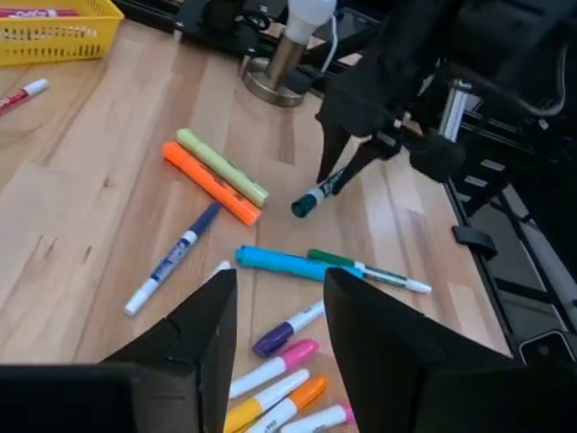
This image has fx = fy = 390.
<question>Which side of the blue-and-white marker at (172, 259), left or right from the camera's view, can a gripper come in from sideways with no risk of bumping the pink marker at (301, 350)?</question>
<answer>Left</answer>
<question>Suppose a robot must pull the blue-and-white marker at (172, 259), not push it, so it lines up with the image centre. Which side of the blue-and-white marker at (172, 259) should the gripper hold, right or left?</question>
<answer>Right</answer>
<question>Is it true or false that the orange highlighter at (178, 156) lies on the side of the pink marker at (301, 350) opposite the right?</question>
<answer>True</answer>
